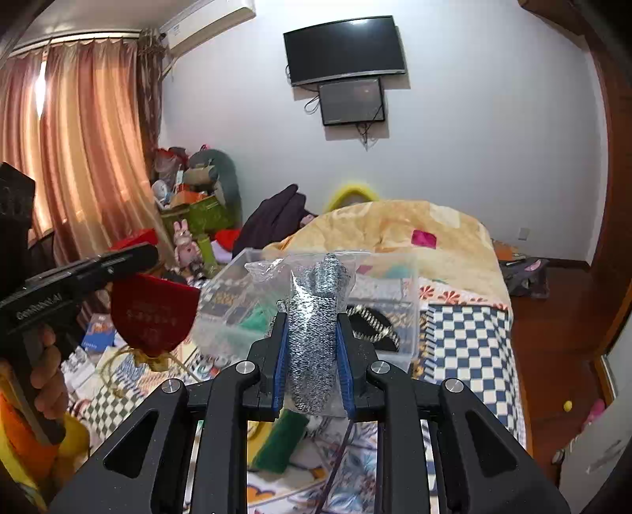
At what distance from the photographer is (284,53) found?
1.211 meters

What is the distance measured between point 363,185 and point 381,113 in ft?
1.650

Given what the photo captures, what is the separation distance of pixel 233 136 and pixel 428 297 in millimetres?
1813

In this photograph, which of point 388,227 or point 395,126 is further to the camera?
point 395,126

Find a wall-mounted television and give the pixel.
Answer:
[345,50]

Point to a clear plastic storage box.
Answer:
(399, 285)

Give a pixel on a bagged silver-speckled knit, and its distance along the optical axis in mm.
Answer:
(316, 316), 105 mm

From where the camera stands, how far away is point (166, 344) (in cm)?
16.0

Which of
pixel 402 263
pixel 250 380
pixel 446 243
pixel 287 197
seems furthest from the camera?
pixel 287 197

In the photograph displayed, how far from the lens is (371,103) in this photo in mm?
1187

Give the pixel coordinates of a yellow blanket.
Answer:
(415, 229)

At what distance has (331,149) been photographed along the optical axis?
1.486m

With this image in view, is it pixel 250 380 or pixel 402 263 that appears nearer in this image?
pixel 250 380

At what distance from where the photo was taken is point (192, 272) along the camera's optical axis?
1.064m

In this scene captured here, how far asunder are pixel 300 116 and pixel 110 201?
1.517 m

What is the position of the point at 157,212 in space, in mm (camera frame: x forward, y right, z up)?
(1608, -1179, 387)

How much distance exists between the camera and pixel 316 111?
4.537 feet

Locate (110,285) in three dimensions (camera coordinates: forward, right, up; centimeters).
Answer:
(12.5, -13.4, -1.5)

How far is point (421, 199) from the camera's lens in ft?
4.715

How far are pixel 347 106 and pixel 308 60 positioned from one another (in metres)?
0.417

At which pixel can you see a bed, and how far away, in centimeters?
[470,340], 23.6 centimeters

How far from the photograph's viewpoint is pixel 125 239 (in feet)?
3.314

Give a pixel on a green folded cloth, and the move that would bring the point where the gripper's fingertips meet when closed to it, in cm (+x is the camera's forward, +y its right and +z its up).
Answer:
(281, 443), offset (3.1, -2.4, -11.2)
